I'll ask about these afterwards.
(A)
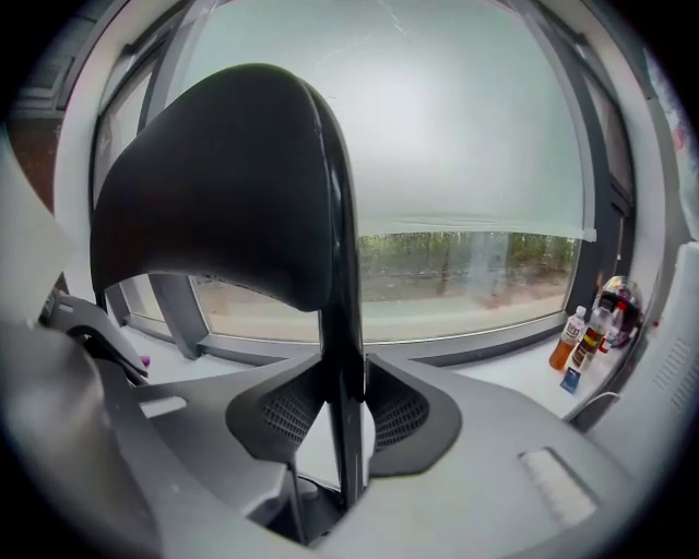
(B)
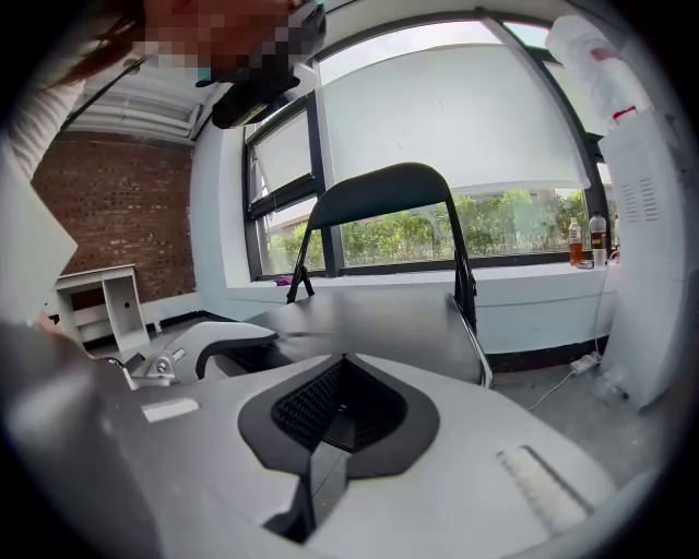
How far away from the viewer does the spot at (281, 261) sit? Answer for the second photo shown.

52.6 in

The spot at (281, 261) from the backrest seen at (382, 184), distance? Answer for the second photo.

44.4 in

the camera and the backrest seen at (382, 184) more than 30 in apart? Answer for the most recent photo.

nope

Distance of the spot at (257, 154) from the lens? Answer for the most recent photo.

51.0 in

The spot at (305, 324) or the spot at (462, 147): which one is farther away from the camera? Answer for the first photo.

the spot at (305, 324)

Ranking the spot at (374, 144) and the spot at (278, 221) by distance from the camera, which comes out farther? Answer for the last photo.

the spot at (278, 221)

